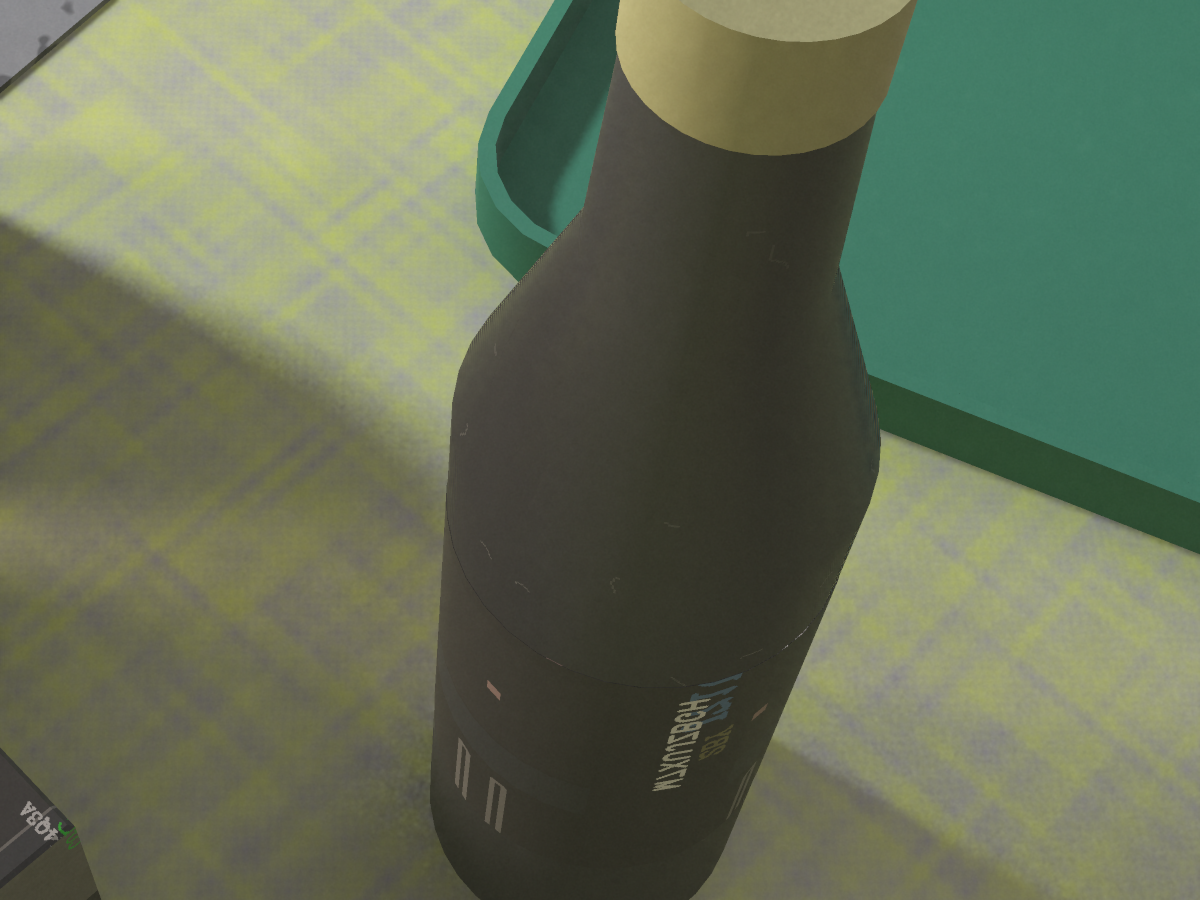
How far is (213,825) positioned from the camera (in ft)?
1.27

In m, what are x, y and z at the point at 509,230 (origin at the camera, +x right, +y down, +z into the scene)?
(-0.020, -0.049, 0.449)

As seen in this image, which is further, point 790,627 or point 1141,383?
point 1141,383

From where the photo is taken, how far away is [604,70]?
0.49m

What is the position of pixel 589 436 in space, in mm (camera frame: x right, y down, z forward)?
(-1, -2, 250)

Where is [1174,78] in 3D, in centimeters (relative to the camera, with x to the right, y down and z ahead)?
(14.5, -9.4, 50.7)

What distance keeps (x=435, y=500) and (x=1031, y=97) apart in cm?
18.7

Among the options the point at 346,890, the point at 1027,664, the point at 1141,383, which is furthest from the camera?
the point at 1141,383

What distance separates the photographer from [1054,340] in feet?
1.51

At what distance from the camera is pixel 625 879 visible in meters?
0.35

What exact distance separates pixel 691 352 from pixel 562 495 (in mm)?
31

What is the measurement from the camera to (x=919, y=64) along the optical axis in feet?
1.65

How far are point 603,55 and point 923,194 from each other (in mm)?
85

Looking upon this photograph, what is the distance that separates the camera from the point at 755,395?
0.798 feet

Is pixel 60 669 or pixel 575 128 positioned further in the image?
pixel 575 128

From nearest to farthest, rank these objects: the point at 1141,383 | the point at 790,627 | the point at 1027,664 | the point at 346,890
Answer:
the point at 790,627 < the point at 346,890 < the point at 1027,664 < the point at 1141,383

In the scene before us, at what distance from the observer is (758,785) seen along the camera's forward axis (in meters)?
0.40

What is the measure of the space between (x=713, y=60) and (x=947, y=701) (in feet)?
0.80

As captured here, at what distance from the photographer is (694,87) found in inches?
7.95

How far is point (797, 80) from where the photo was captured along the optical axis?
7.79 inches

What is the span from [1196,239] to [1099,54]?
0.195 feet

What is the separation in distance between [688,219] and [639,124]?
1.2cm
